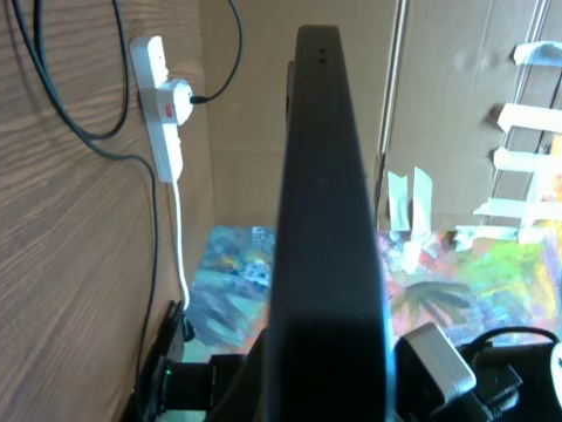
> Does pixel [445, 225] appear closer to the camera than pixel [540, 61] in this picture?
no
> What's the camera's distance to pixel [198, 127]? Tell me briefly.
I'd say 0.841m.
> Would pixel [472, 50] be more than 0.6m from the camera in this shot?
yes
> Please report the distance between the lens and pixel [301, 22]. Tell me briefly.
Close to 0.833m.
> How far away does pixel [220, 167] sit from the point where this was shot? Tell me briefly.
Maybe 0.987m.
